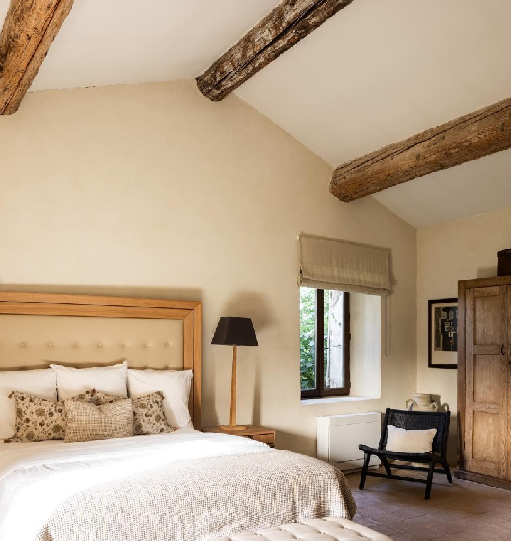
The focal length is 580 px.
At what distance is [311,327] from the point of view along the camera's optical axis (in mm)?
5781

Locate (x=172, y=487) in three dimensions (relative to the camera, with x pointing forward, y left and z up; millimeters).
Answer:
(2496, 355, -928)

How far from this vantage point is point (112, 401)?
3.76m

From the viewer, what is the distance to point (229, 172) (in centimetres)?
493

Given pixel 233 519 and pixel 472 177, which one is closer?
pixel 233 519

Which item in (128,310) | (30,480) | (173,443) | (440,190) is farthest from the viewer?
(440,190)

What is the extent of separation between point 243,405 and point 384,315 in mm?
1816

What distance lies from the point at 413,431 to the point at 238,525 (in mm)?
2775

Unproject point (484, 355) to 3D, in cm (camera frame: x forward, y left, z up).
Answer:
(504, -198, -73)

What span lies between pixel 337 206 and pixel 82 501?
3875 mm

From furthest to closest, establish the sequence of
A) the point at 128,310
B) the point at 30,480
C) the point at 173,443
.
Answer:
the point at 128,310, the point at 173,443, the point at 30,480

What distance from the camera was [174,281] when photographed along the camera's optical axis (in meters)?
4.57

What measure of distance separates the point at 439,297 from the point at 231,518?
392 cm

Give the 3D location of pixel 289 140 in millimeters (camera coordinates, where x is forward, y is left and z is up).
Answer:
(5324, -313, 1181)

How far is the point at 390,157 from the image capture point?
4918 millimetres

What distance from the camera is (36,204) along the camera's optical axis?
4039 mm

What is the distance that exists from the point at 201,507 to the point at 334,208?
11.7 ft

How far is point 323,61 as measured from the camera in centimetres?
426

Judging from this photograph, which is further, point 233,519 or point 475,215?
point 475,215

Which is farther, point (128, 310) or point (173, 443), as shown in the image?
point (128, 310)

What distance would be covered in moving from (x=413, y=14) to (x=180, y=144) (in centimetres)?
200

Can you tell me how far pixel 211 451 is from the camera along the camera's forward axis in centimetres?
313

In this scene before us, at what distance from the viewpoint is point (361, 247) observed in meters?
5.63
